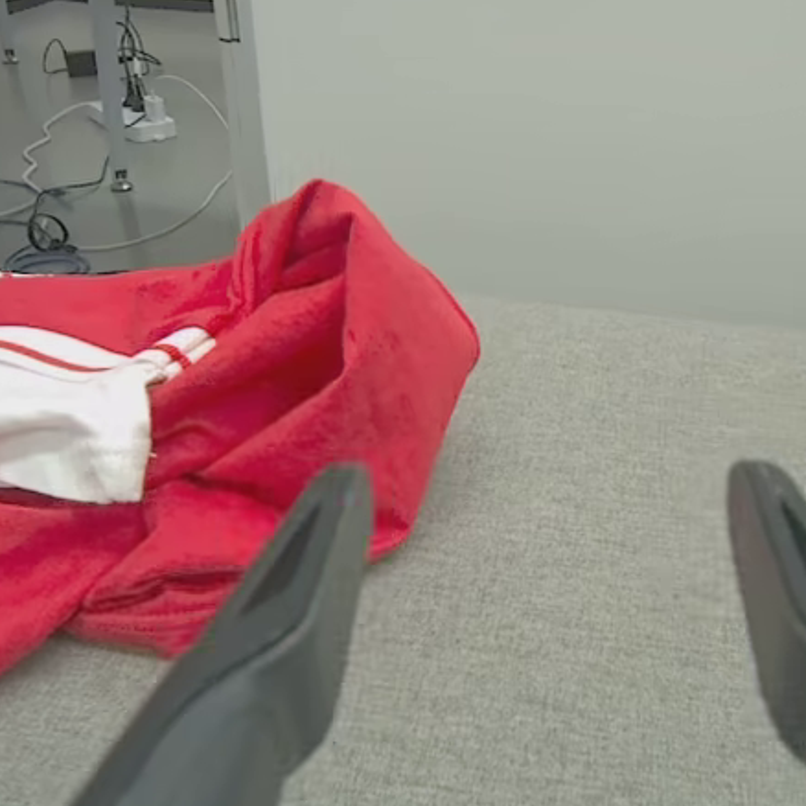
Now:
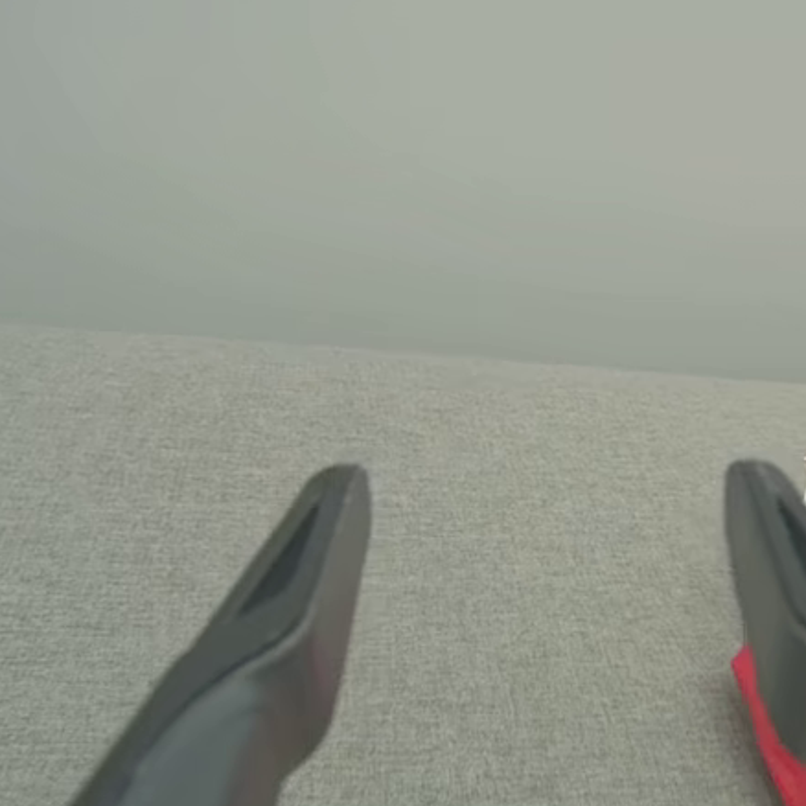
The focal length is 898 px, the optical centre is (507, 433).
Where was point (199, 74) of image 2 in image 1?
[629, 76]
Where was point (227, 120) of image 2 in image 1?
[649, 118]
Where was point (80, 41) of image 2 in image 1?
[528, 51]
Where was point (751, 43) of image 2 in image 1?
out of view
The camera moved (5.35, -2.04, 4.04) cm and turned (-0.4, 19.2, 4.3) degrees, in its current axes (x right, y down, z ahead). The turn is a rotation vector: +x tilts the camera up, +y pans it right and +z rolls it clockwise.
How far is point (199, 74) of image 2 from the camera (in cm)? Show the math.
Same point in image 1: (629, 76)
Lens distortion: small
Without the rotation = (629, 76) rotated by (0.4, -19.2, -4.3) degrees = (297, 66)
Shift in x = 297 - 199 = 98 px
Pixels from centre = 297 - 507 = -210 px
Depth = (focal length * move right - pixels from centre * move ahead) / shift = (898 * 5.35 - (-210) * 4.04) / 98 = (4804.3 - (-848.4)) / 98 = 5652.7 / 98 = 57.7 cm
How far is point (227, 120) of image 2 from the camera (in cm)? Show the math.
Same point in image 1: (649, 118)
Lens distortion: small
Without the rotation = (649, 118) rotated by (0.4, -19.2, -4.3) degrees = (321, 110)
Shift in x = 321 - 227 = 94 px
Pixels from centre = 321 - 507 = -186 px
Depth = (focal length * move right - pixels from centre * move ahead) / shift = (898 * 5.35 - (-186) * 4.04) / 94 = (4804.3 - (-751.44)) / 94 = 5555.74 / 94 = 59.1 cm
